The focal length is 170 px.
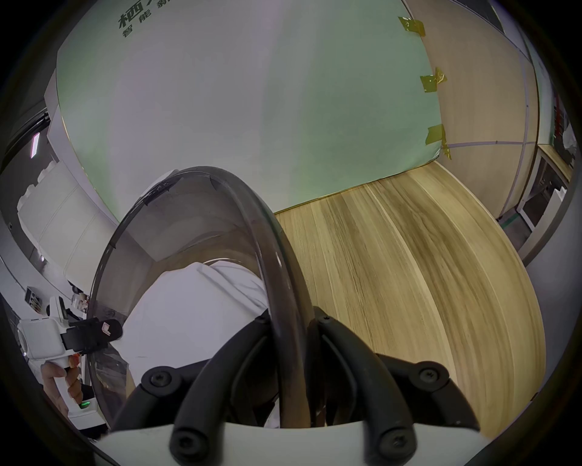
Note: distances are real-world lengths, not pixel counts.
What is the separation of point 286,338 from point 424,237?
0.353 metres

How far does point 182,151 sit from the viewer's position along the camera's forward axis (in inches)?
13.54

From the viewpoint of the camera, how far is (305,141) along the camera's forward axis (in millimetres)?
362

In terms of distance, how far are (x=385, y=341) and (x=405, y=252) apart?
170mm

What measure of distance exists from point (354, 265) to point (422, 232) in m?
0.168

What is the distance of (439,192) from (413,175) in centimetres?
9.5

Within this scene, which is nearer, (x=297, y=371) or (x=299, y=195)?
(x=297, y=371)

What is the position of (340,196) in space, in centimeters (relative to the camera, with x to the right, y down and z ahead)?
(13.3, -10.0, 44.5)

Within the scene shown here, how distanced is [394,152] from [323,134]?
206mm

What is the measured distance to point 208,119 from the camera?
306 mm

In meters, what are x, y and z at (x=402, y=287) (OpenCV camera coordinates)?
(0.193, 0.094, 0.250)

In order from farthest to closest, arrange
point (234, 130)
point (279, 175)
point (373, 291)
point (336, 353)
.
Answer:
point (279, 175) → point (234, 130) → point (373, 291) → point (336, 353)

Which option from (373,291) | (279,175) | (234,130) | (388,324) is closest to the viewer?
(388,324)

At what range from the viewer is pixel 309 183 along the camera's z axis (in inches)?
17.14

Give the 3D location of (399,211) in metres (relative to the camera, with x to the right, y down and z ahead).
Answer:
(0.251, -0.050, 0.345)

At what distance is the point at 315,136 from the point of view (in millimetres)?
355

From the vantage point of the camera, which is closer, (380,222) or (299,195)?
(380,222)

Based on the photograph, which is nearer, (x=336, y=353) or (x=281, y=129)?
(x=336, y=353)

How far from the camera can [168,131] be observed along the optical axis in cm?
30.4

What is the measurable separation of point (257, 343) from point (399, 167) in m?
0.524

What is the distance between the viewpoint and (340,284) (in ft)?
0.984

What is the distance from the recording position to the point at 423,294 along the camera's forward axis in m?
0.225

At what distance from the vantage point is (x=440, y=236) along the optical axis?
10.65 inches
